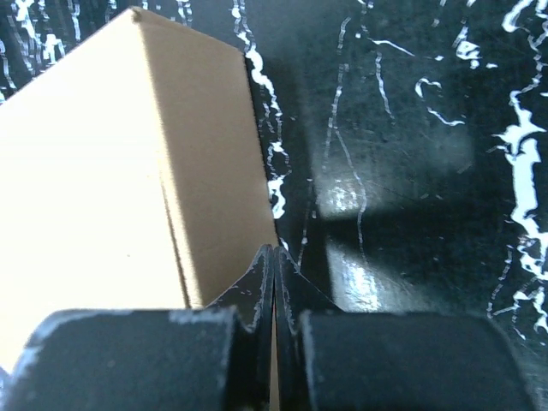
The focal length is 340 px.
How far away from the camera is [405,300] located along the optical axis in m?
0.147

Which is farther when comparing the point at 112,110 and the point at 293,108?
the point at 293,108

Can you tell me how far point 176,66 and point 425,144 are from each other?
103 mm

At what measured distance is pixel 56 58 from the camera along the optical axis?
0.268m

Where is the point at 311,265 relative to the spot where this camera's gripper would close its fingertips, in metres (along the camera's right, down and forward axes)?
(0.019, 0.009, 0.021)

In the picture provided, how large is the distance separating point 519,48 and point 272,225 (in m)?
0.123

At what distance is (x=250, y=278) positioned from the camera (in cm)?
10.3

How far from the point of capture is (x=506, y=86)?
0.114 meters

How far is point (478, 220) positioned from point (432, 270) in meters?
0.027

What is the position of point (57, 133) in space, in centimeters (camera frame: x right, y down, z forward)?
(-10.6, -3.7, 16.0)

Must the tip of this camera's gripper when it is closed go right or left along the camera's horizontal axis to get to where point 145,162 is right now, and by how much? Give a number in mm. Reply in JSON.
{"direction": "left", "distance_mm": 50}

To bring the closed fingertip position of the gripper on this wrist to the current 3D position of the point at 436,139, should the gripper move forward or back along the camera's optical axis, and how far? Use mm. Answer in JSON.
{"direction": "back", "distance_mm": 20}

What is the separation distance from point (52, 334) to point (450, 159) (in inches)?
5.24

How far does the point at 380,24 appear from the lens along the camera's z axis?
13.2cm

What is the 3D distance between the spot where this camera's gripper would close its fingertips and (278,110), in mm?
70

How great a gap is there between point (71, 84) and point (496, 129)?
173mm

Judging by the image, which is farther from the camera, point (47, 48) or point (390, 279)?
point (47, 48)

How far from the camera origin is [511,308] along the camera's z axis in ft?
0.409

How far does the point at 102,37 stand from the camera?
0.129 m

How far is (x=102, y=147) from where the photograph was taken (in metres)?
0.144

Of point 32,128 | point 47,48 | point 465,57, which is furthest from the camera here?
point 47,48

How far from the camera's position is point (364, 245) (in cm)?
15.3

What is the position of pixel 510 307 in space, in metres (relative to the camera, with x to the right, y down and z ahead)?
(0.088, 0.037, 0.125)

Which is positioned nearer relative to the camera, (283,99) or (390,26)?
(390,26)

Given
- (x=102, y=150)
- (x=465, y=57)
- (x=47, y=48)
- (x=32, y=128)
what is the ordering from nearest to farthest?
(x=465, y=57) < (x=102, y=150) < (x=32, y=128) < (x=47, y=48)

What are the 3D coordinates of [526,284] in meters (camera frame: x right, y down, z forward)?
(0.091, 0.028, 0.121)

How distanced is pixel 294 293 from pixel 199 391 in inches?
2.29
